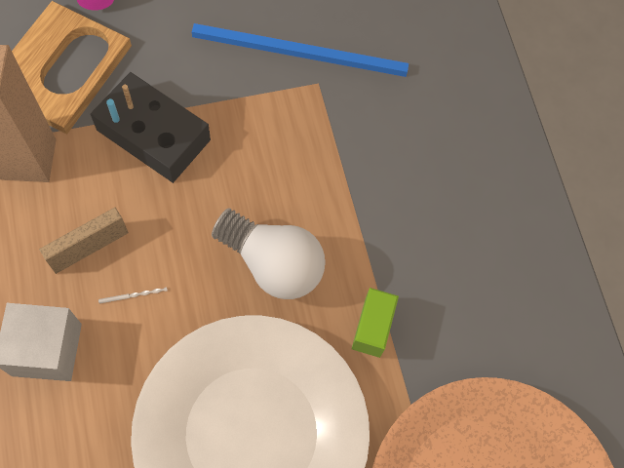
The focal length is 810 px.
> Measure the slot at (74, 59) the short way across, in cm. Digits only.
4
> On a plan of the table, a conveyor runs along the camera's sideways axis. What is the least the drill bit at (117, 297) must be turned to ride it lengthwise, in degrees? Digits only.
12
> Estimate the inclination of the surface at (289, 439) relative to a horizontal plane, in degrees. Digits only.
0
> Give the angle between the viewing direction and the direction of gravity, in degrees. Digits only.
22
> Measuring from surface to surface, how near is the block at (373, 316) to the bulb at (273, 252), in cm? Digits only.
3
